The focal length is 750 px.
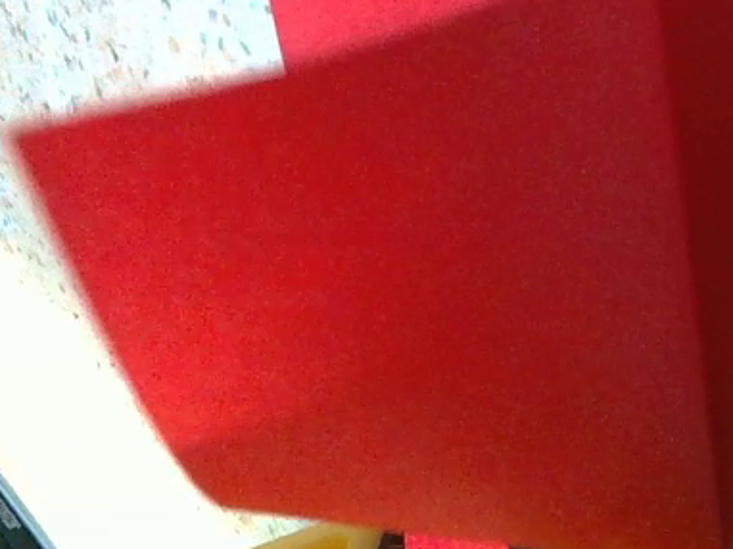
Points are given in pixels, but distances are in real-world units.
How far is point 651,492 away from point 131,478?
0.607 ft

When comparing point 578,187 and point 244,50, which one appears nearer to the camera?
point 578,187

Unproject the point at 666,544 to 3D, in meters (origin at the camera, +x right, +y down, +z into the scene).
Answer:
(0.031, 0.027, 0.074)

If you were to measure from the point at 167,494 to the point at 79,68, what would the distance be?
0.117 m

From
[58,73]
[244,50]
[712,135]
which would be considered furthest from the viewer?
[58,73]

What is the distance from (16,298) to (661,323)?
22.2 cm

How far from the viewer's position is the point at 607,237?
0.212 feet

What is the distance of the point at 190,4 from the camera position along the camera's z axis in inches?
4.04

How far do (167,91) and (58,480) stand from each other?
243 millimetres

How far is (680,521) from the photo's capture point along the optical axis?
72 mm

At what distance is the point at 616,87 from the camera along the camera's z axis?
2.33 inches

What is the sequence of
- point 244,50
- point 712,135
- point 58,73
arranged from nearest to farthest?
point 712,135 < point 244,50 < point 58,73

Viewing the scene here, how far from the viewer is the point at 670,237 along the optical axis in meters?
0.062

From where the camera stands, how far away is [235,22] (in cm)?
9.7

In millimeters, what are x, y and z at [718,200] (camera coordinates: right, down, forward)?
(29, -6, 59)

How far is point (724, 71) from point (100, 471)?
0.240m

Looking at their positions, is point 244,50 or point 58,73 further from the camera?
point 58,73

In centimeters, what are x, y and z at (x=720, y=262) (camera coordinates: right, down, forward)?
(3.0, -0.1, 6.1)

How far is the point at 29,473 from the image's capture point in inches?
14.14

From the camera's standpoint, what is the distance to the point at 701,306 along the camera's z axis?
0.209 feet

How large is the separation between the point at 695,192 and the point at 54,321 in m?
0.196

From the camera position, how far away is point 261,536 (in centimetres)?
16.5
